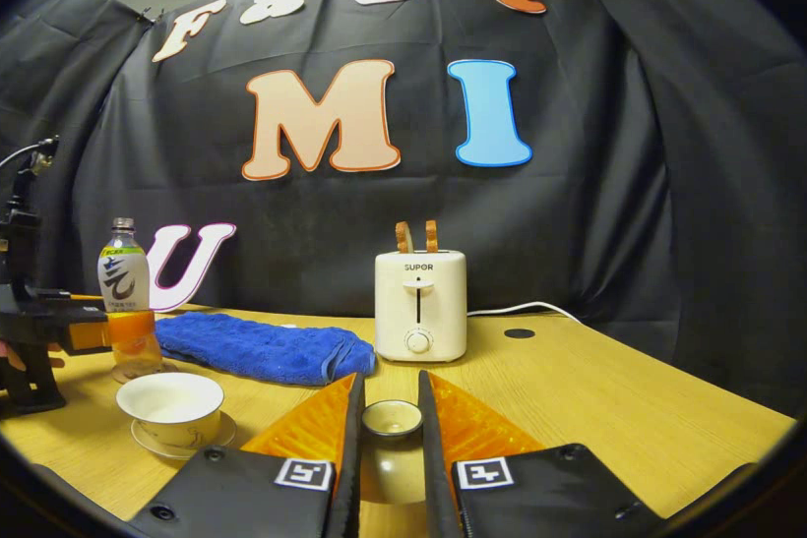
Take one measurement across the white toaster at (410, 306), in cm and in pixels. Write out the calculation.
Actual size ~ 12.7 cm
Endpoints: (375, 306), (465, 306)
Size in the image = 465 - 375 = 90 px
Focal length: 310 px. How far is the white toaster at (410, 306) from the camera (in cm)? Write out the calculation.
Distance from the camera = focal length * actual size / size in the image = 310 * 12.7 / 90 = 43.7 cm
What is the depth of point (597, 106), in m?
0.56
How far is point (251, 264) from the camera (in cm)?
74.0
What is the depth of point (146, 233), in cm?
71.9
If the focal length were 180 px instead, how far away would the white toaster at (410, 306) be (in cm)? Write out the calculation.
Distance from the camera = focal length * actual size / size in the image = 180 * 12.7 / 90 = 25.4 cm
